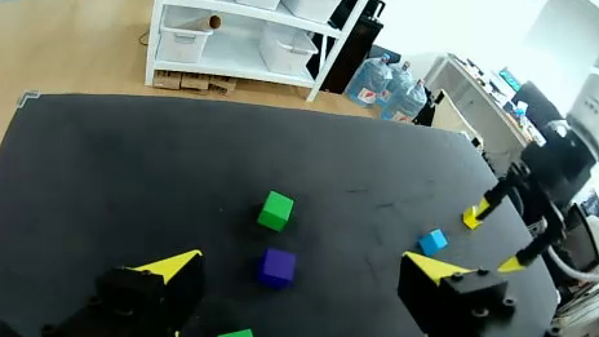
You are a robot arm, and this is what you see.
Prompt: Before I do anything, I need to know how wide the purple cube is. (Unit: inches) Leave out the unit.
Response: 1.3

